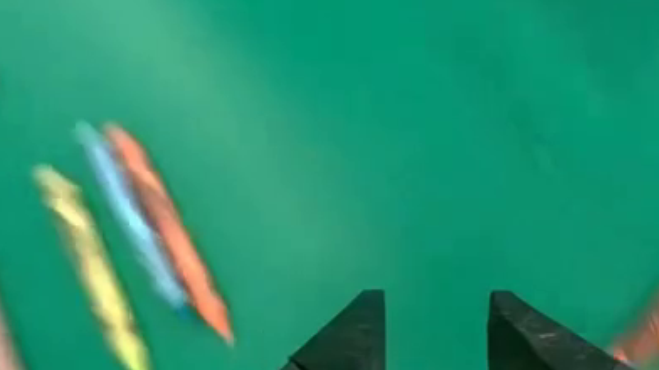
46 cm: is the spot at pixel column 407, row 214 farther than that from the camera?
no

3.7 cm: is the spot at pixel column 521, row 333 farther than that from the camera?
yes

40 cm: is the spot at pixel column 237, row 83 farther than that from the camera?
no

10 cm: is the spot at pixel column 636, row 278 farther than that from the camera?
yes

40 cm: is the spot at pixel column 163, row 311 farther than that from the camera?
no

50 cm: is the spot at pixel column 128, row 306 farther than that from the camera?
no

